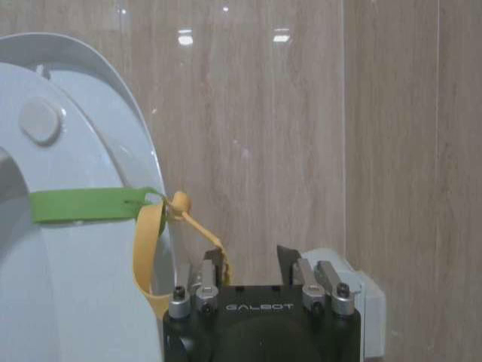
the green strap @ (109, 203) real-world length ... 9.9 centimetres
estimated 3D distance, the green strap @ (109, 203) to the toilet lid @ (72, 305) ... 6.8 centimetres
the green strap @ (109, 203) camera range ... 20.6 centimetres
